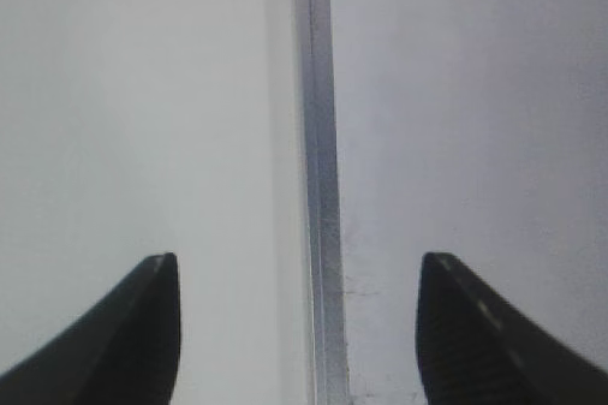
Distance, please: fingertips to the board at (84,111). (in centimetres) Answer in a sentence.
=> The distance from the fingertips to the board at (84,111) is 21 cm.
